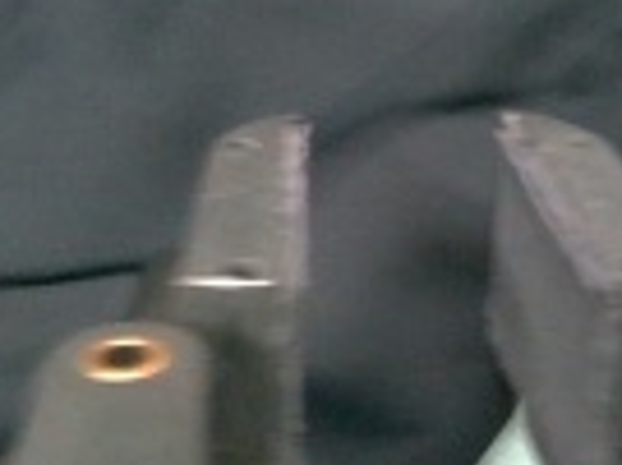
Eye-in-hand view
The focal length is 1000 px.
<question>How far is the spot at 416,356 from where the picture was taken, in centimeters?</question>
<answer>14.3</answer>
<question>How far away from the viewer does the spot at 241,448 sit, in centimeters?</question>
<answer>8.0</answer>
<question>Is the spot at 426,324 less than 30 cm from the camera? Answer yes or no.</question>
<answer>Yes</answer>
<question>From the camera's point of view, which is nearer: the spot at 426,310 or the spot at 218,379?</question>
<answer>spot at 218,379</answer>
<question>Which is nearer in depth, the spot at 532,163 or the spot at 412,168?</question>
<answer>spot at 532,163</answer>
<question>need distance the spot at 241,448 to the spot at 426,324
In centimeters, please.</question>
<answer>7.1</answer>
